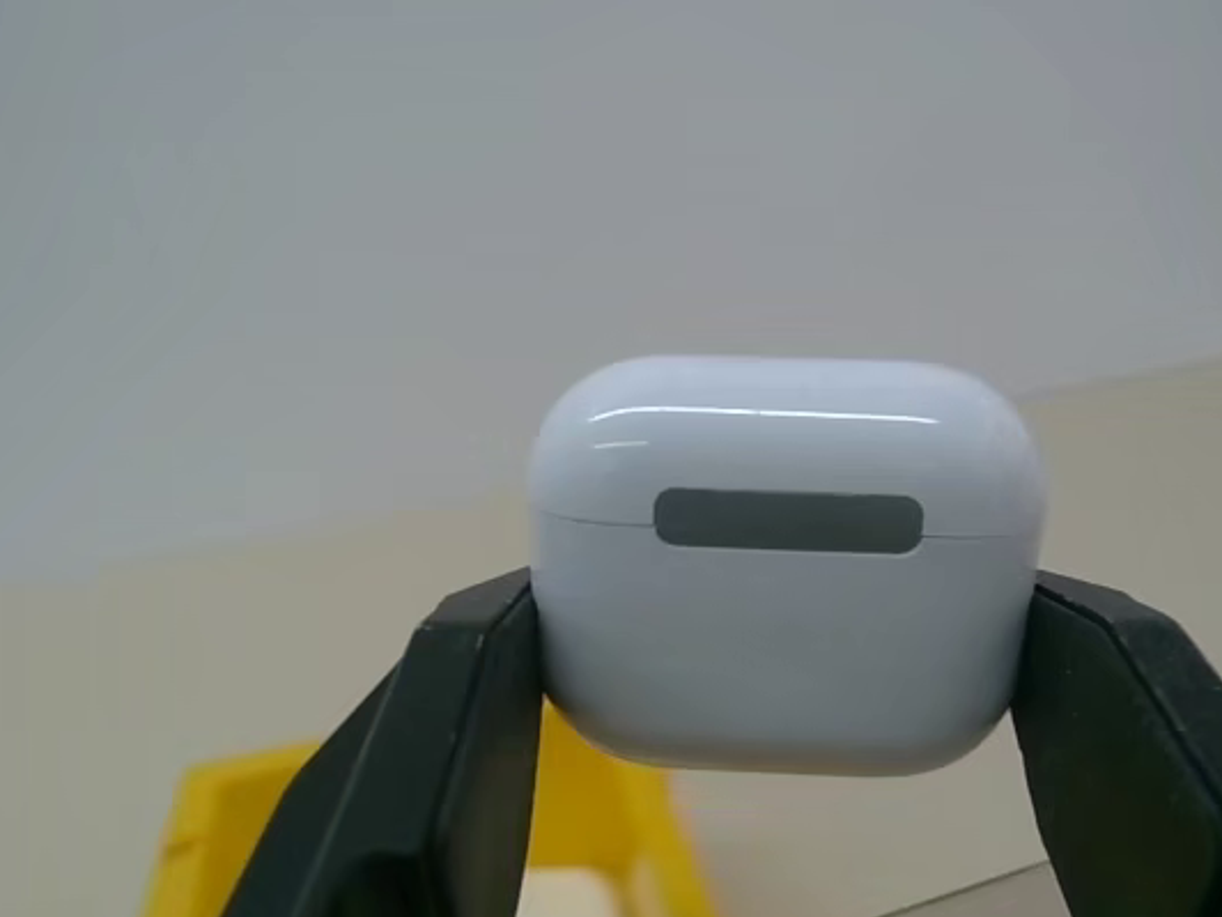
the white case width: 4.8cm
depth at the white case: 8.4cm
